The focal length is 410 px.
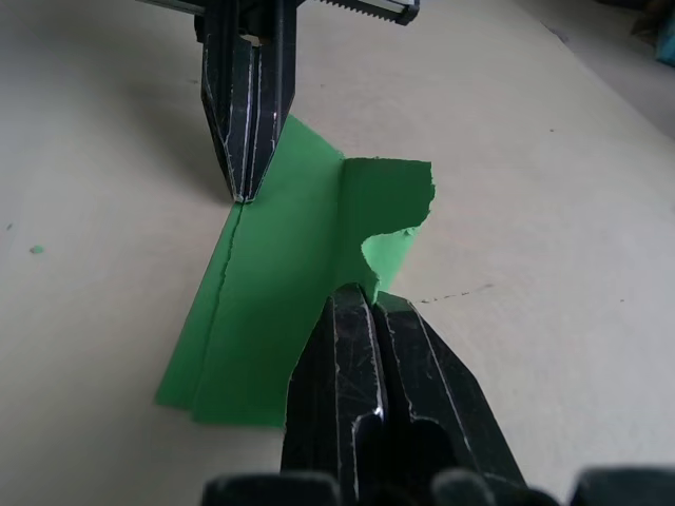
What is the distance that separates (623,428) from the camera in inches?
4.83

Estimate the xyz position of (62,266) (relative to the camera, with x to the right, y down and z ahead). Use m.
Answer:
(-0.081, 0.005, 0.120)

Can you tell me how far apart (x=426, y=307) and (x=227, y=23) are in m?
0.117

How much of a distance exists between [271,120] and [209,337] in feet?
0.255

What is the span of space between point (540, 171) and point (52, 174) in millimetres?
214

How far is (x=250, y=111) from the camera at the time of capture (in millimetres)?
142

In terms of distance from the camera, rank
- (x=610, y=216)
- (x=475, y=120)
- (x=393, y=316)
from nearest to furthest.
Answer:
(x=393, y=316) → (x=610, y=216) → (x=475, y=120)

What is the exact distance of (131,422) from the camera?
0.097 meters

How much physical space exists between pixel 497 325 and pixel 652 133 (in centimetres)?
22.0

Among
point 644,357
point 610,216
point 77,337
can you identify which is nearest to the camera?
point 77,337

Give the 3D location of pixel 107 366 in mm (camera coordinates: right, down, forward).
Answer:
(-59, 29, 104)

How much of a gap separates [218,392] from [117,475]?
2.7cm

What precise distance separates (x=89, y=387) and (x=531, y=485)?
0.376 feet

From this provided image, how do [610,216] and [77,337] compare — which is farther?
[610,216]

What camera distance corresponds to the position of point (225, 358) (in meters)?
0.110

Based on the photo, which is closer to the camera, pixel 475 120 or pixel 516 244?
pixel 516 244

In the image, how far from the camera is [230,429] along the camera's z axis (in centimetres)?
9.9

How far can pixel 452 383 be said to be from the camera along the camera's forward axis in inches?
2.53

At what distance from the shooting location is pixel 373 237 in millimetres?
109

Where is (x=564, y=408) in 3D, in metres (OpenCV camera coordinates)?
(0.068, 0.048, 0.123)

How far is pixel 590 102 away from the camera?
274 millimetres

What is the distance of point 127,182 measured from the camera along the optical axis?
146 millimetres

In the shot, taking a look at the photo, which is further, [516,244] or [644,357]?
[516,244]
